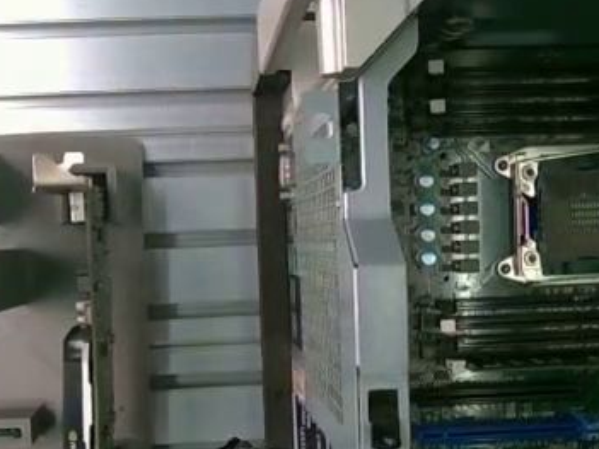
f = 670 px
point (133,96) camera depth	14.7 inches
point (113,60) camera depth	14.6 inches
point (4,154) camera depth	14.0 inches
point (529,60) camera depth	15.1 inches
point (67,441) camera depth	11.2 inches
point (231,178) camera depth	14.9 inches
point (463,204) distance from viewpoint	14.7 inches
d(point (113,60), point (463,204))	8.1 inches
